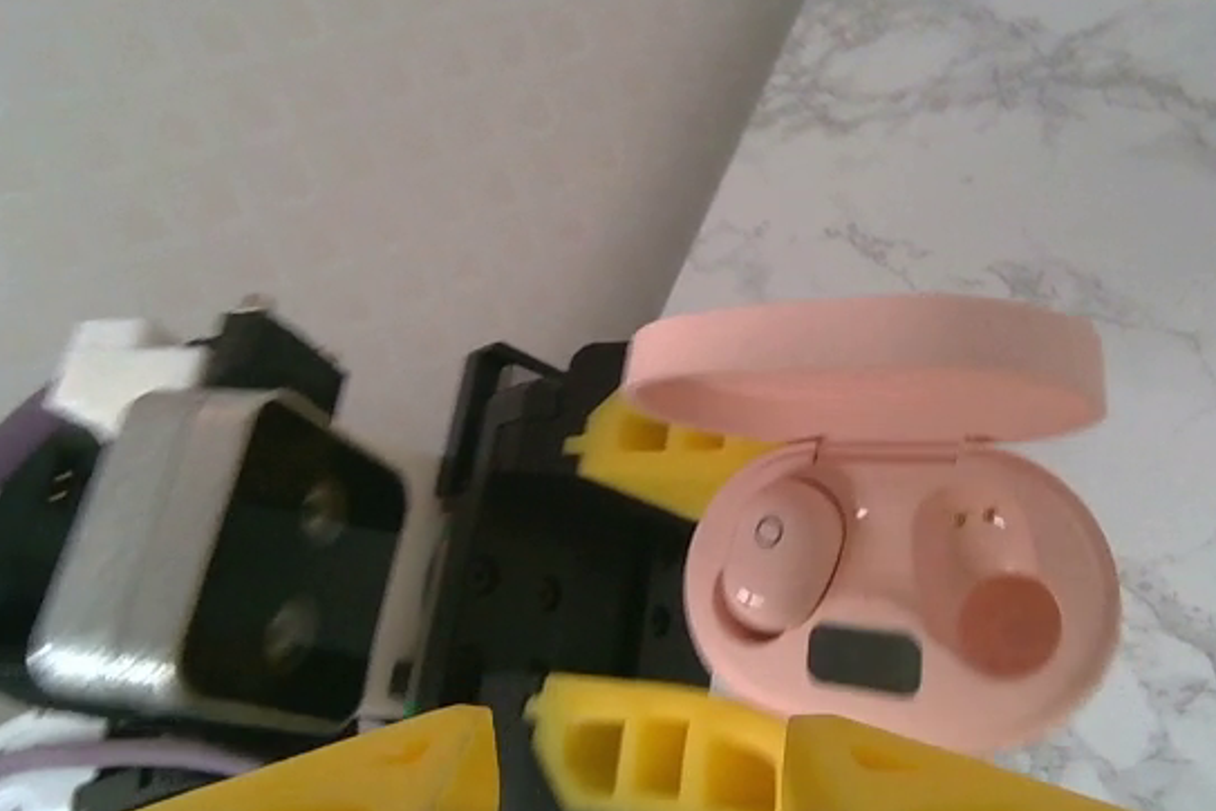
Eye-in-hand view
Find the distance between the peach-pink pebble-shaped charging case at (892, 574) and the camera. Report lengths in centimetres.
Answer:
roughly 11.7 cm
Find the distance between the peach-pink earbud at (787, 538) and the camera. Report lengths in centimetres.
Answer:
roughly 12.5 cm
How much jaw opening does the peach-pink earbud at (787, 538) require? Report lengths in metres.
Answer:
roughly 0.015 m
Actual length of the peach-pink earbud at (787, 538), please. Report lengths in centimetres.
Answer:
roughly 2.3 cm
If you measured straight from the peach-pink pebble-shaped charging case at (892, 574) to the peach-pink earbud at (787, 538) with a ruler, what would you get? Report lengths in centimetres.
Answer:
roughly 1.5 cm
